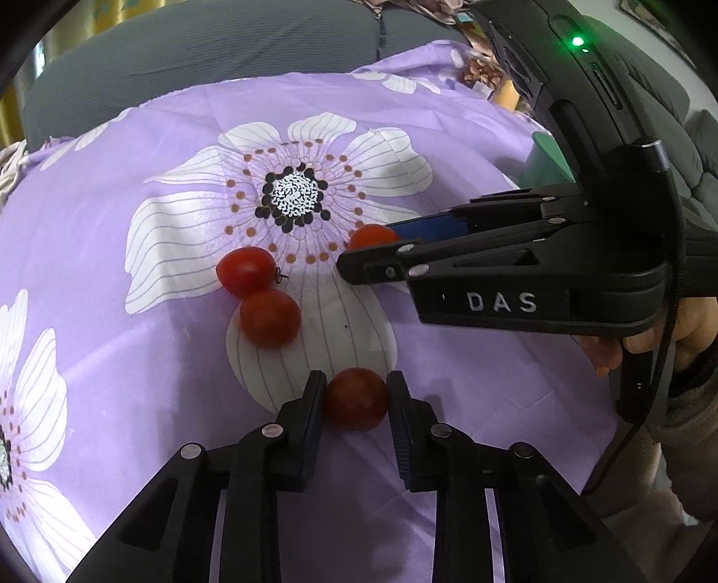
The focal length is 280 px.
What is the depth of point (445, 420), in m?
0.126
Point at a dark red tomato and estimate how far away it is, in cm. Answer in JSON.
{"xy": [357, 395], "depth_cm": 10.5}
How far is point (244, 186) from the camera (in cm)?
15.3
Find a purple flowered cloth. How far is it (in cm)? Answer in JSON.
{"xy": [125, 357], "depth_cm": 8.9}
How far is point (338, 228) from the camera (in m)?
0.169
